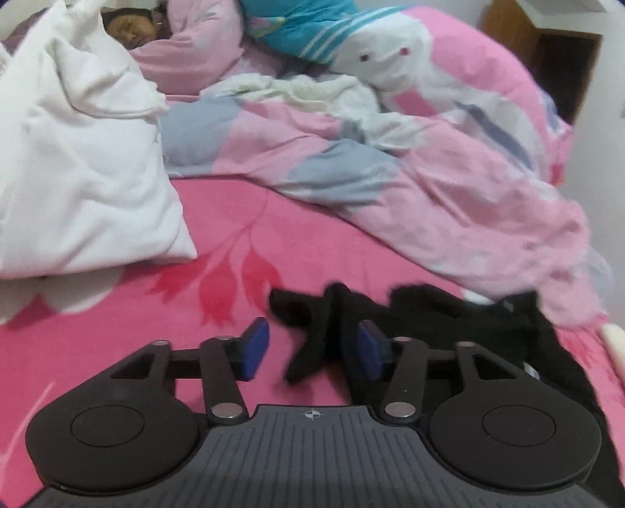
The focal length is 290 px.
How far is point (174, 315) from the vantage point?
21.4 cm

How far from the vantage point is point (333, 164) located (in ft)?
1.358

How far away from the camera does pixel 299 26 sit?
514 mm

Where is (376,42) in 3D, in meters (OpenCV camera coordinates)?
(0.131, -0.452, 0.484)

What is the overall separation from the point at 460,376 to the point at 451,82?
0.652m

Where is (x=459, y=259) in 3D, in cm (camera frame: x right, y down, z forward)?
(20.8, 0.4, 38.3)

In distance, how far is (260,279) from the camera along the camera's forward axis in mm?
277

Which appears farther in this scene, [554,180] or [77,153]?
[554,180]

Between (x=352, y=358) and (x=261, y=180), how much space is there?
297 millimetres

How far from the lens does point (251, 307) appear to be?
0.814 ft

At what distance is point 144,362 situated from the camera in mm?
84

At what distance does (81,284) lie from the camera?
193 millimetres

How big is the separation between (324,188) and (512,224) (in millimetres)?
348

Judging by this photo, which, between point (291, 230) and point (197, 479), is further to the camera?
point (291, 230)

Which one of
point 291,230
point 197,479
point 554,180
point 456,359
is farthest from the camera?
point 554,180

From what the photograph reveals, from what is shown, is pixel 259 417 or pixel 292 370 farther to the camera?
pixel 292 370

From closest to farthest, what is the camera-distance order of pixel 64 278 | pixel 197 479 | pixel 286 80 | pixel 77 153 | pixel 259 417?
pixel 197 479
pixel 259 417
pixel 77 153
pixel 64 278
pixel 286 80

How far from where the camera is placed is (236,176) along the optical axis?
416 mm

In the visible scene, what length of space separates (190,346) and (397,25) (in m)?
0.690

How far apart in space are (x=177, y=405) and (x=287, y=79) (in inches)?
24.57

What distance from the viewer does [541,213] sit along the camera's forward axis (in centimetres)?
42.7

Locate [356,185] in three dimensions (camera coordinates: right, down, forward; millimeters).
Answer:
(60, -101, 398)

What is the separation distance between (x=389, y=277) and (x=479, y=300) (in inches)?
6.05
